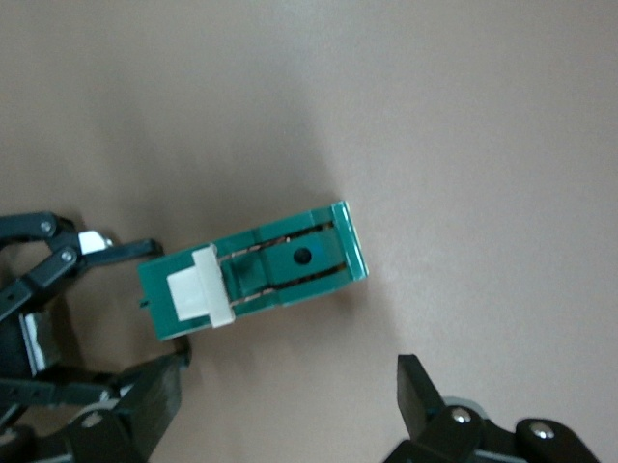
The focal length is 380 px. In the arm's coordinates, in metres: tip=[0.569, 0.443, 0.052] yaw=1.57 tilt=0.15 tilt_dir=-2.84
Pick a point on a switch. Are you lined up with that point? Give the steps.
Switch: at (280, 266)
Going straight down, the gripper lands at: (297, 333)
Gap right in the picture: about -0.005 m
Gap up in the picture: about 0.044 m
Picture right, in the arm's axes = (cos(yaw), sin(yaw)) = (cos(1.57), sin(1.57)) = (0.001, 1.000)
Picture up, in the arm's axes = (-sin(yaw), cos(yaw)) = (-1.000, 0.001)
Move = gap right * picture right + gap up * picture up = -0.005 * (0.001, 1.000) + 0.044 * (-1.000, 0.001) = (-0.044, -0.005) m
Target = tip + move = (0.569, 0.443) + (-0.044, -0.005) = (0.525, 0.438) m
Distance to move = sqrt((-0.044)^2 + (-0.005)^2) = 0.044 m
Lined up (within 0.02 m)? 0.044 >= 0.02, so no
